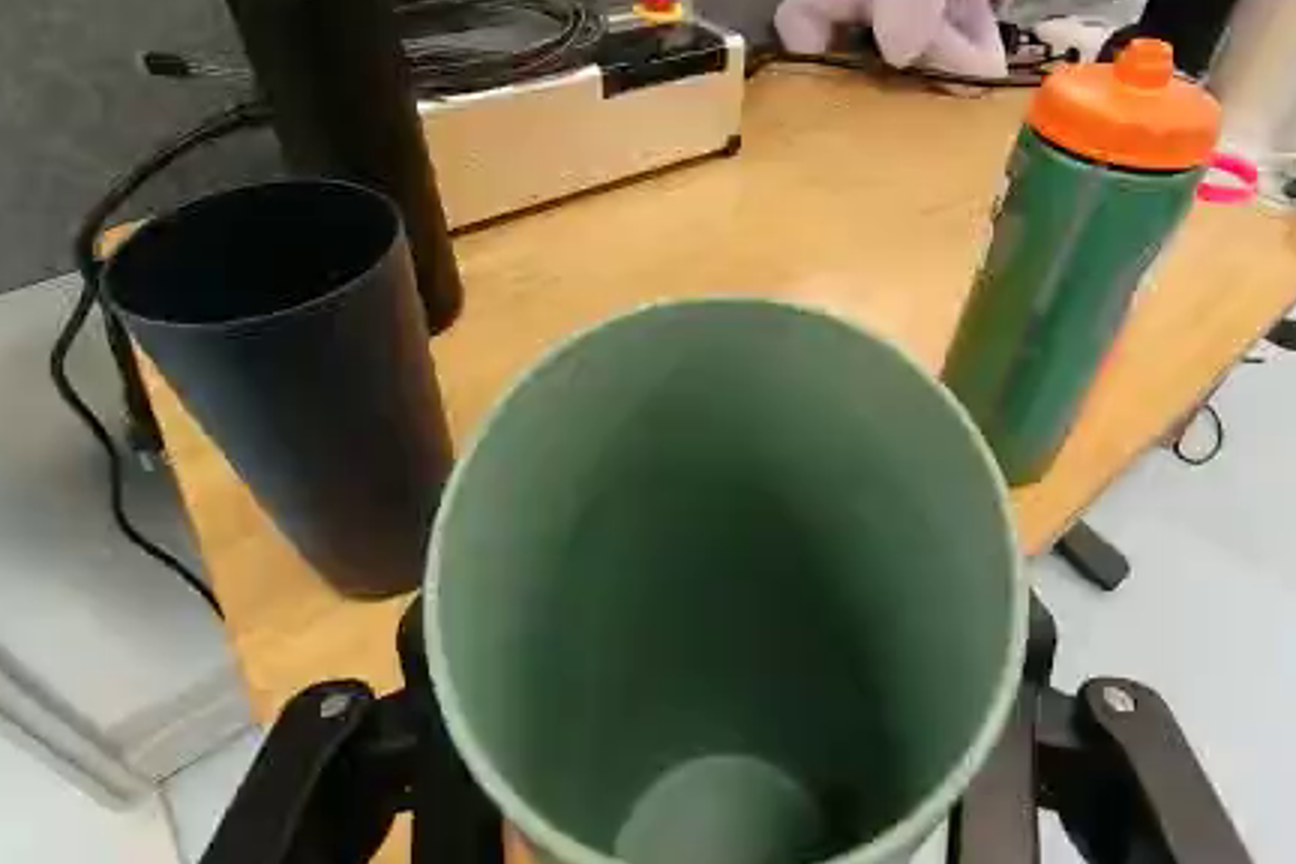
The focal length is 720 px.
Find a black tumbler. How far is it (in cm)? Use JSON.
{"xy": [247, 271], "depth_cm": 27.2}
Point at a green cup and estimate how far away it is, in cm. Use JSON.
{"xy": [727, 565], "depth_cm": 16.9}
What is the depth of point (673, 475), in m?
0.147
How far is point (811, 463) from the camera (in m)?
0.139
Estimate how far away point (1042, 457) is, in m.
0.368
